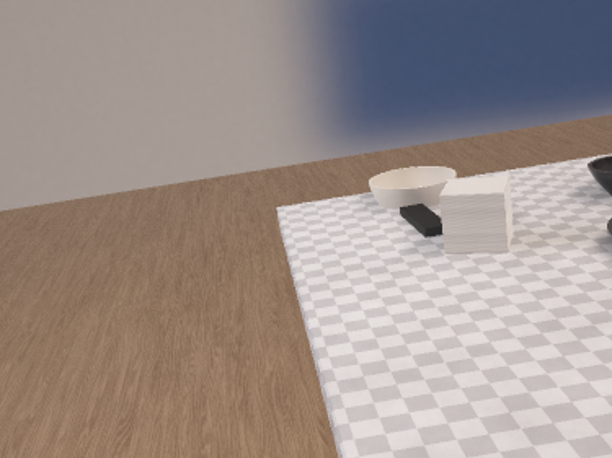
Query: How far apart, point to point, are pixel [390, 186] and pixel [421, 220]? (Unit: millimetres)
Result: 168
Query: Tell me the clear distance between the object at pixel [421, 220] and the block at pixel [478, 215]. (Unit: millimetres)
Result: 7
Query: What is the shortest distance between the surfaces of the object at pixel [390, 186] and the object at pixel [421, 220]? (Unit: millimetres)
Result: 9
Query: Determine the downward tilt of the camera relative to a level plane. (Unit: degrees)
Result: 17
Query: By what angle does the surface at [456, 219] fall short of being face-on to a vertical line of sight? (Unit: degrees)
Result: 90
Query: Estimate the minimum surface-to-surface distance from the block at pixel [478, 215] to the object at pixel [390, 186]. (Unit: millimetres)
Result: 107
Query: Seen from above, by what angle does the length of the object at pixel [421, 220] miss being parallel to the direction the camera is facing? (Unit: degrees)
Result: 7
